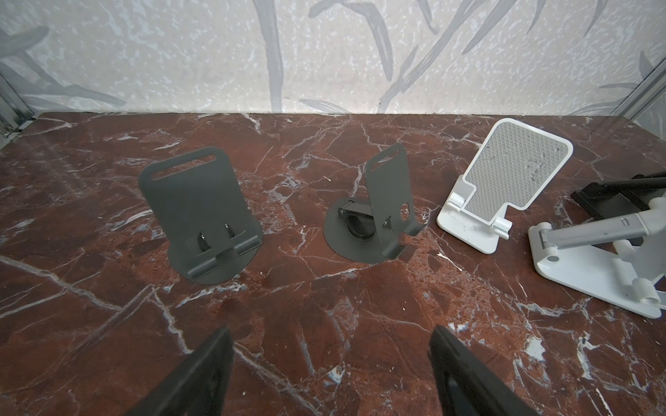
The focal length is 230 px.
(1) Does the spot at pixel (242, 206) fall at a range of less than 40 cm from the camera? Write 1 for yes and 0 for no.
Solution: 1
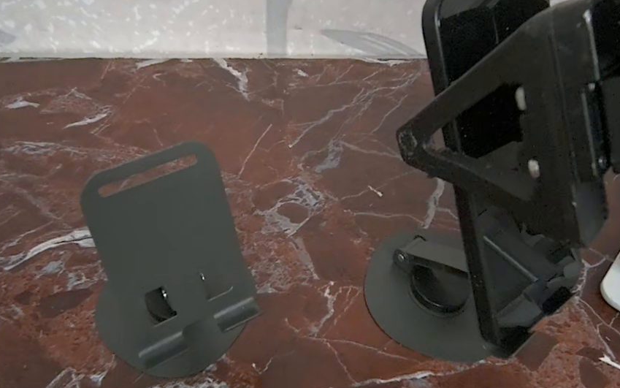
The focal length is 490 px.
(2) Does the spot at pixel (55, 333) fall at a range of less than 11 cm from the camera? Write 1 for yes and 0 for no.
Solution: 0
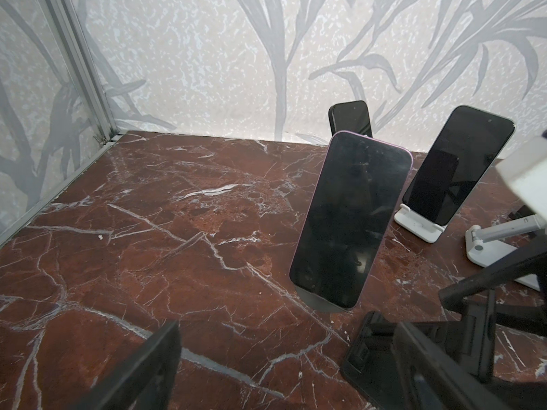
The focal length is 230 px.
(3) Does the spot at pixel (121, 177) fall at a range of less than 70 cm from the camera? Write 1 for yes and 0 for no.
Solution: 1
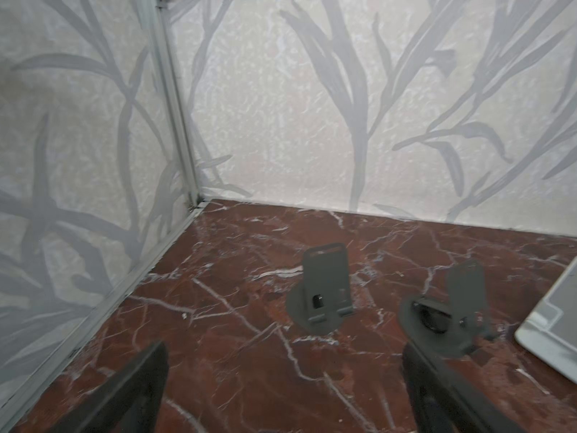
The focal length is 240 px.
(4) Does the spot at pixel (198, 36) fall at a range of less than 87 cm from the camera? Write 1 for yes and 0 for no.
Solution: 1
